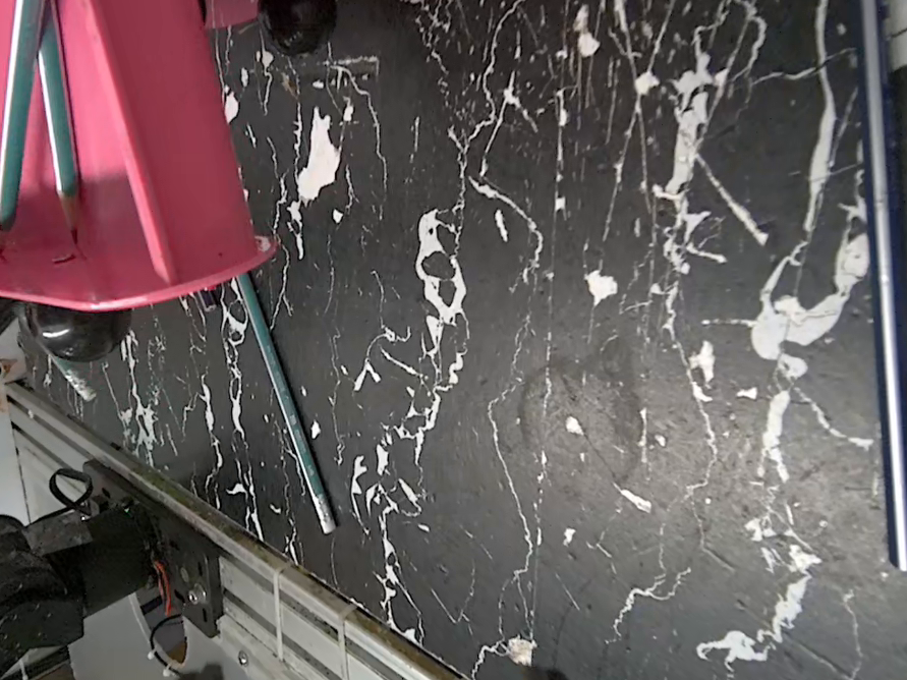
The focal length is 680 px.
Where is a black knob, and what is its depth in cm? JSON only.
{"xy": [296, 4], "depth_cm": 25.6}
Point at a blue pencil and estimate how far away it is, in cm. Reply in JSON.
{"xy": [885, 206], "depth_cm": 17.0}
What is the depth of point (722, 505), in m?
0.22
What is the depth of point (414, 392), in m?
0.31
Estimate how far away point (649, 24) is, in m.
0.21
